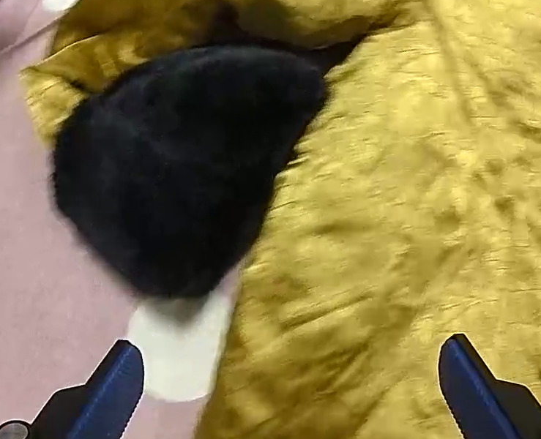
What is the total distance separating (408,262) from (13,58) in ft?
1.195

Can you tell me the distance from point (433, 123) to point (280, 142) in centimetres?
7.9

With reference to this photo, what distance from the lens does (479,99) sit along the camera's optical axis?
23.5cm

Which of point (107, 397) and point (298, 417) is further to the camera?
point (298, 417)

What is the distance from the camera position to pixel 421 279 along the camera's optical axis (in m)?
0.213

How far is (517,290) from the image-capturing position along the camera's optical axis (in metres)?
0.209

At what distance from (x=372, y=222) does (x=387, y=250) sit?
1.5 centimetres

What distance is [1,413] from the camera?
239 millimetres

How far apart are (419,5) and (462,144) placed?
0.273ft

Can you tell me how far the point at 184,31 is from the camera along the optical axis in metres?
0.236

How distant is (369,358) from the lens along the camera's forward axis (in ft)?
0.666

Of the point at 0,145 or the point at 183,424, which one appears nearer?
the point at 183,424

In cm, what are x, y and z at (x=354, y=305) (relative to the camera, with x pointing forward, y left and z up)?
(20.5, -3.9, -4.0)

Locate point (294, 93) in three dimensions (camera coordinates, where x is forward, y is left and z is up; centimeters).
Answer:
(20.5, -1.1, 5.9)

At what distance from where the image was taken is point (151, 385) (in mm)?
234

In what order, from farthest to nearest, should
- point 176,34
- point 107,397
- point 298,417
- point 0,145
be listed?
1. point 0,145
2. point 176,34
3. point 298,417
4. point 107,397

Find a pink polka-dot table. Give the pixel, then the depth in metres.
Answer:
(0, 298), 0.265 metres

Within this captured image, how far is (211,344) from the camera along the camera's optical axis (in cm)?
23.7
